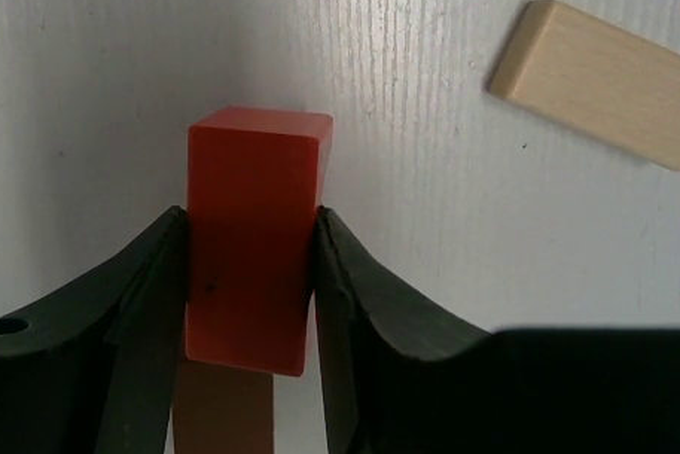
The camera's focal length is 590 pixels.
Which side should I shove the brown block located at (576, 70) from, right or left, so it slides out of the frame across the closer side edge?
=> left
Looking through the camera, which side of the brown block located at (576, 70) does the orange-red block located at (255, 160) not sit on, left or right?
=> right
